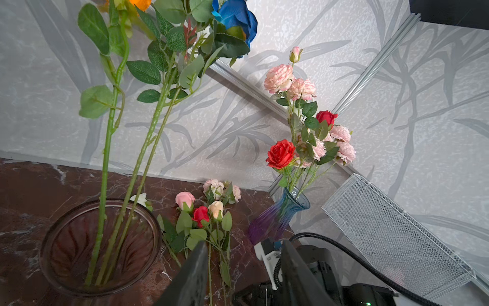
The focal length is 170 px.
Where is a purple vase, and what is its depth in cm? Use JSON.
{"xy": [269, 225], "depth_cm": 57.7}
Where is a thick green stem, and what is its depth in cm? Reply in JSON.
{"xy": [104, 199], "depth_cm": 19.3}
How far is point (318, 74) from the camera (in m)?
0.665
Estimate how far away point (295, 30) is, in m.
0.524
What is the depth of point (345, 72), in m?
0.715
